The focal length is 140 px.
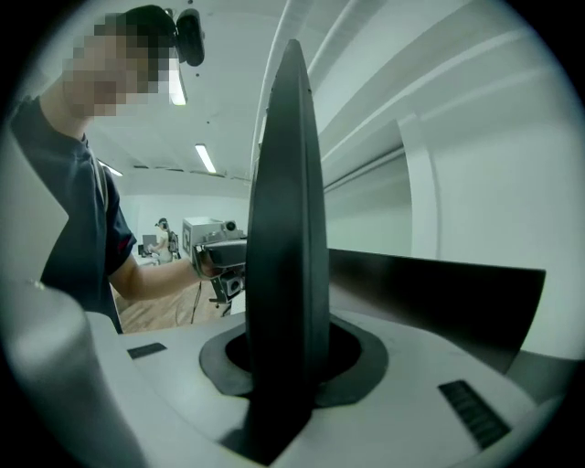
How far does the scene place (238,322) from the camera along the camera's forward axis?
0.073 meters

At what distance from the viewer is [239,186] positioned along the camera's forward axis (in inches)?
153.75

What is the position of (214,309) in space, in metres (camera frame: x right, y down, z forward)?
(-1.631, 1.469, 2.384)

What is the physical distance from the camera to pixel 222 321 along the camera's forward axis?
71 mm

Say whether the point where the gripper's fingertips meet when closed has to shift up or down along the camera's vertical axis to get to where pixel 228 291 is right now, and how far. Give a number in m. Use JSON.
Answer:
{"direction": "down", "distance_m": 0.038}

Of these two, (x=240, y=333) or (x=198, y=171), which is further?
(x=198, y=171)

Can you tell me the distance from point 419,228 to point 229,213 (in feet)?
13.693

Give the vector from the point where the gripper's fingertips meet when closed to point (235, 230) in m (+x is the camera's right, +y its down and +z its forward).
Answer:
(-0.107, -0.065, 0.145)

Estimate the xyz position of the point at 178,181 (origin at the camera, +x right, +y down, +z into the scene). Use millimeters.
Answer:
(-3528, -1700, 3299)

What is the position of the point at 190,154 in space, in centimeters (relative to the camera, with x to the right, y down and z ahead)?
(-260.9, -208.9, 266.2)

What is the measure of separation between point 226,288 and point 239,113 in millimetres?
2795

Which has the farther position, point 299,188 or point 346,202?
point 346,202

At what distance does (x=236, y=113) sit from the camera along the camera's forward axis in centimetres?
176.3

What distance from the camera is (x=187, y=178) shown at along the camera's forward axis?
3.402m

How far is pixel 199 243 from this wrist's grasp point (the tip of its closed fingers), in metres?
0.173

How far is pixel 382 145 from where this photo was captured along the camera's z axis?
2.168 ft

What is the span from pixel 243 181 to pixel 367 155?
13.051ft

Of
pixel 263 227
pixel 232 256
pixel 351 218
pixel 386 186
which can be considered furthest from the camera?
pixel 351 218

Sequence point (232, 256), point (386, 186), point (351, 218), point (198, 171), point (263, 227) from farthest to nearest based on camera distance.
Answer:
point (198, 171), point (351, 218), point (386, 186), point (232, 256), point (263, 227)

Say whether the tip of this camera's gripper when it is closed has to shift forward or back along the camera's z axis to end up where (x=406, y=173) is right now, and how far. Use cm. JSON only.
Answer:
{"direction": "forward", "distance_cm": 49.4}

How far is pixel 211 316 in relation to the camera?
213.6 centimetres

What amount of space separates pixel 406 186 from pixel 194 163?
452.0cm

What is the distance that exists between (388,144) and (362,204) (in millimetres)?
432

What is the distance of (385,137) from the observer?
0.595 metres

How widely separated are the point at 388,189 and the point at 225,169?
159.82 inches

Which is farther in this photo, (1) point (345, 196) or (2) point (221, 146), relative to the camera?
(2) point (221, 146)

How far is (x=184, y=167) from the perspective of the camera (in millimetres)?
3187
